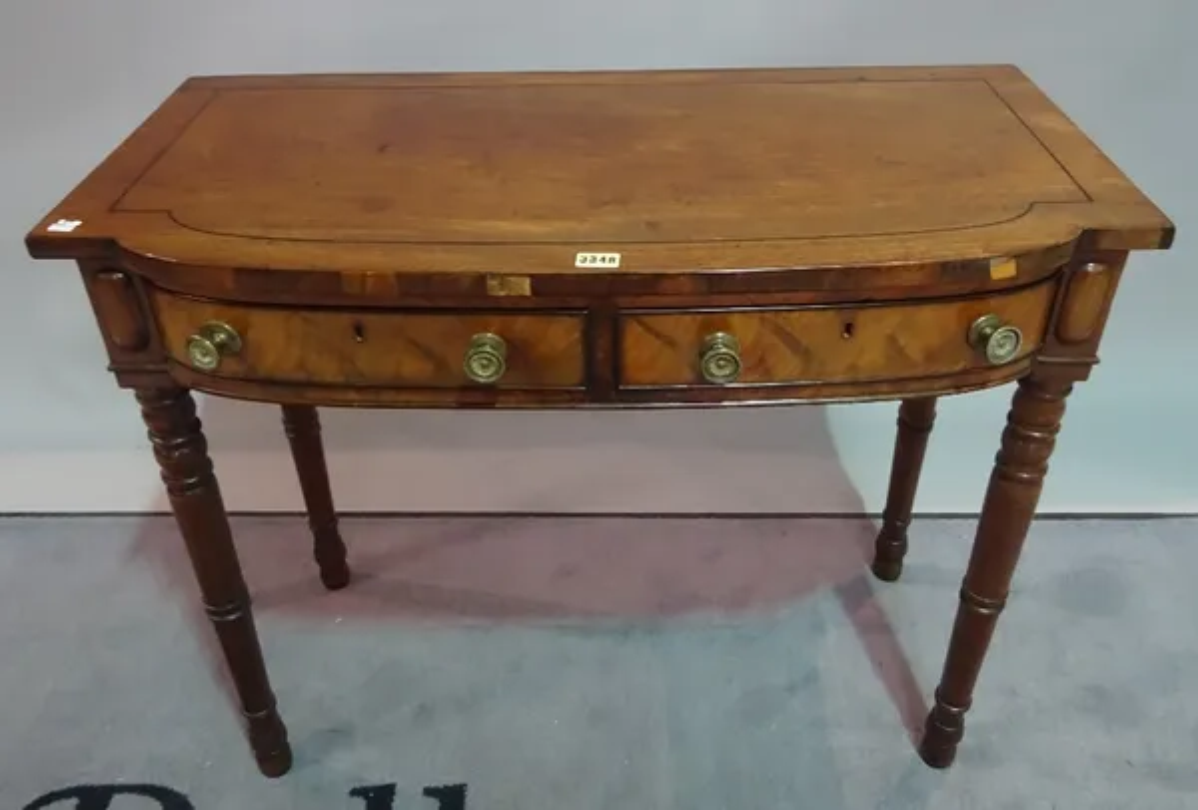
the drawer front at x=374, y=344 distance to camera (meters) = 1.39
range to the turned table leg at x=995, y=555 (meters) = 1.56
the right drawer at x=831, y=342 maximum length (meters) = 0.35
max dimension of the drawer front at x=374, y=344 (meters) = 0.34
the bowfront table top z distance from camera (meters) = 1.33
